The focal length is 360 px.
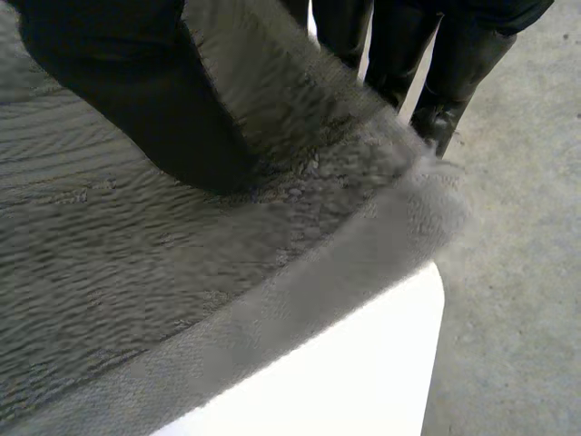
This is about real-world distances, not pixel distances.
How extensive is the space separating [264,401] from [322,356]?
71 mm

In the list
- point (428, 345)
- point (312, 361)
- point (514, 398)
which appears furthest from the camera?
point (514, 398)

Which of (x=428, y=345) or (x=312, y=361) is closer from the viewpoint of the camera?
(x=312, y=361)

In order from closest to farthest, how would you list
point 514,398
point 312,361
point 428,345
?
point 312,361 < point 428,345 < point 514,398

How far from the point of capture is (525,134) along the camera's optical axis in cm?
48.8

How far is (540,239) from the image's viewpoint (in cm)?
52.1

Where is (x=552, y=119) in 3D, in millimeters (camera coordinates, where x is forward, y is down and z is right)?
(468, -126, 351)

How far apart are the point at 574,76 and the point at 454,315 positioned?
39.7 cm

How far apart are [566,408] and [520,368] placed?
0.291 ft

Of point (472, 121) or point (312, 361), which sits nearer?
point (312, 361)

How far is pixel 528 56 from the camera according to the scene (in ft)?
1.50

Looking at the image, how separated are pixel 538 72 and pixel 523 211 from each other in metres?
0.19

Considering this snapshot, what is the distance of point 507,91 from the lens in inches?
18.92

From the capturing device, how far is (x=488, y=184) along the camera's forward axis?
529 mm

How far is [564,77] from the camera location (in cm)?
44.9

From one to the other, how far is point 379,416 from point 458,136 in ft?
1.32

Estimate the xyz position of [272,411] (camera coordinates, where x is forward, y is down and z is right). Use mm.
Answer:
(213, 118, -9)

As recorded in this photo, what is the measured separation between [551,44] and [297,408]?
0.52m

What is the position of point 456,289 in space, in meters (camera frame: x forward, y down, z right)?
(0.604, 0.126, 0.286)

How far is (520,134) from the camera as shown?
49.0 centimetres

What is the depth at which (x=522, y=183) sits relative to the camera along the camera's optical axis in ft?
1.67

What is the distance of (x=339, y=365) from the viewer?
286 mm
